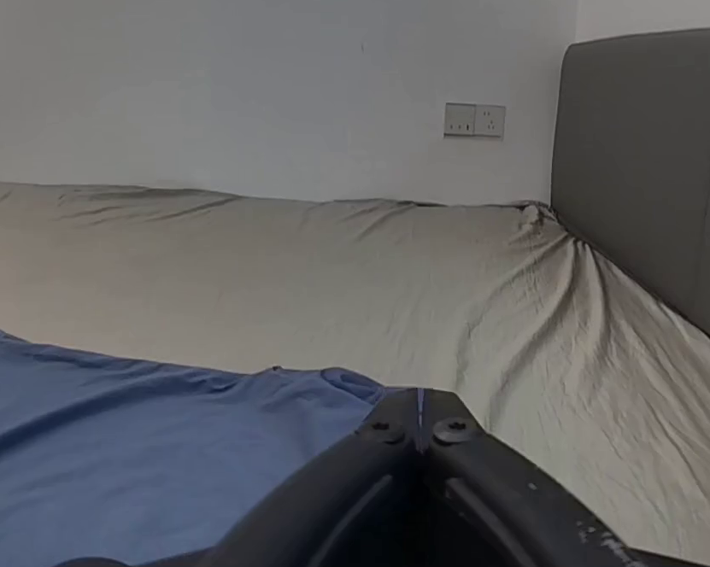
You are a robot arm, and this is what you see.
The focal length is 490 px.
Looking at this photo, what's the depth of pixel (468, 526), in m? Just the number.
0.08

Could you estimate how far pixel (158, 316) is from the camera, in m? Just the number.
0.72

How far would I have to move to get from pixel (176, 101) to pixel (468, 526) in a straight line, in m? Just the number.
1.45

Pixel (272, 34) or pixel (541, 447): which one is farther away from the camera?
pixel (272, 34)

What depth would a depth sensor at the camera report for pixel (501, 82), in m? Just the number.
1.23

I need to know: is pixel (176, 101) over 3 m from the camera? Reply YES or NO.
NO

From where this photo was taken, how far away is pixel (44, 69), in m? Just the number.
1.27

